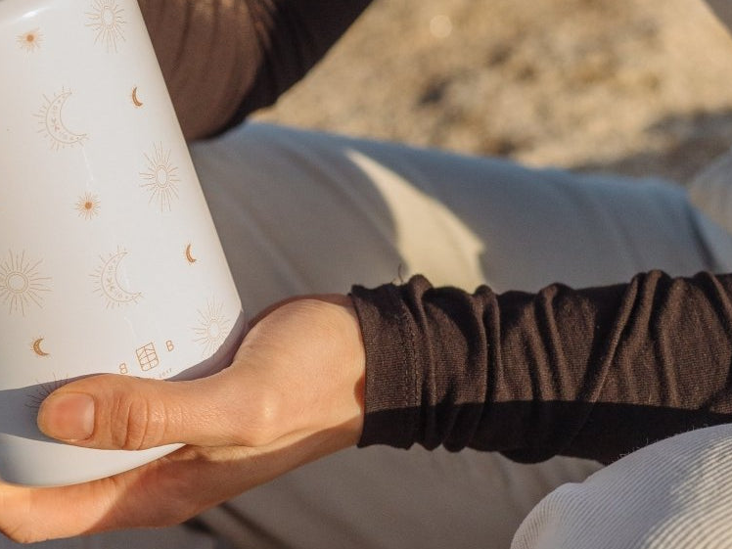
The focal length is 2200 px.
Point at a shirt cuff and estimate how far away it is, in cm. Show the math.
Location: (388, 367)
Edges: (383, 284), (394, 446)
Apparent size = √((394 - 383)² + (446 - 284)²) = 162 px
True size ≈ 5.2 cm
Depth = focal length × true size / apparent size = 2200 × 5.2 / 162 = 70.6 cm
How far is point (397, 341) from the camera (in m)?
0.70
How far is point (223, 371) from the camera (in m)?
0.68
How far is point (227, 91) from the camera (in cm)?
85.7
